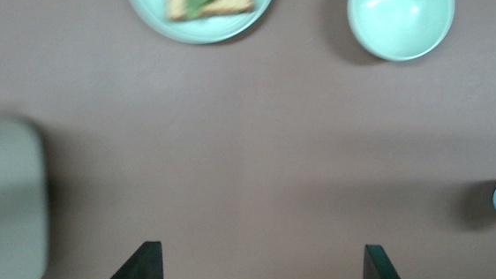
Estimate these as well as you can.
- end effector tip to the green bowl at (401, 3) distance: 17.0 inches
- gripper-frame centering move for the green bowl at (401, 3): right by 6.8 inches and up by 8.5 inches
